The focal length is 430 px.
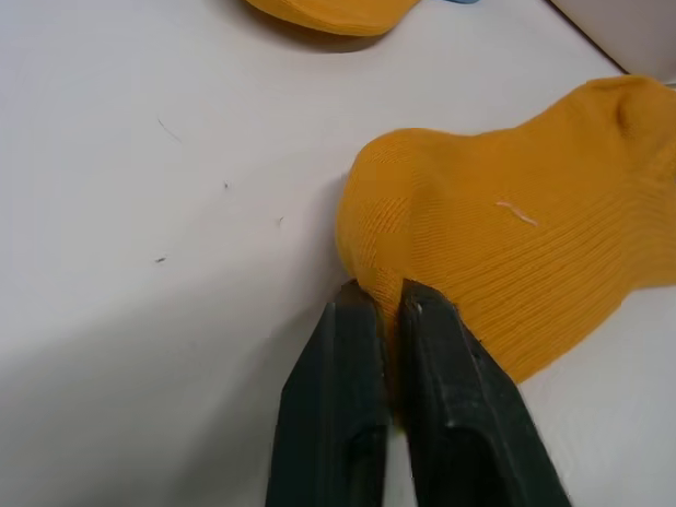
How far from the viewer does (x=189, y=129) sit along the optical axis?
13.5 centimetres

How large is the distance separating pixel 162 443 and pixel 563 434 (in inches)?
4.06

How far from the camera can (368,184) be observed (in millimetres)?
104

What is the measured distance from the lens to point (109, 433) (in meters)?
0.09

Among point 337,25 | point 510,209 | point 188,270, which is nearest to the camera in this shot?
point 188,270

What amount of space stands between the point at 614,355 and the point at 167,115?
0.16 m

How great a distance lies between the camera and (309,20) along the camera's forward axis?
0.16m

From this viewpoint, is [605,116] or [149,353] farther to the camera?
[605,116]

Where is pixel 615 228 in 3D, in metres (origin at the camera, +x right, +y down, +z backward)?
(0.099, -0.009, -0.152)

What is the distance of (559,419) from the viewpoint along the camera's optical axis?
119 millimetres

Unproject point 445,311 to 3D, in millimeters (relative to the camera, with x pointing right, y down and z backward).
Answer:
(19, 10, -76)

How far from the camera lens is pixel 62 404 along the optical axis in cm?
8.7

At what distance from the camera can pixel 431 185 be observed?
11.9 cm

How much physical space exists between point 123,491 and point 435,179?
0.340 feet

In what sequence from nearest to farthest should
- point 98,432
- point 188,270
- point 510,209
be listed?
point 98,432
point 188,270
point 510,209

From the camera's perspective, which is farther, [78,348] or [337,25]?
[337,25]

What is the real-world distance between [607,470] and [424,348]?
91 millimetres

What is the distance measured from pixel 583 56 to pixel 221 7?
9.72 inches

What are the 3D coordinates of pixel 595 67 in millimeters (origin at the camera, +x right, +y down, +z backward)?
(174, -126, -286)

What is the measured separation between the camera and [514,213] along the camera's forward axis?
0.443 feet

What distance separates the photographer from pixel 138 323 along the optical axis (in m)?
0.10

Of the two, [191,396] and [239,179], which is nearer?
[191,396]
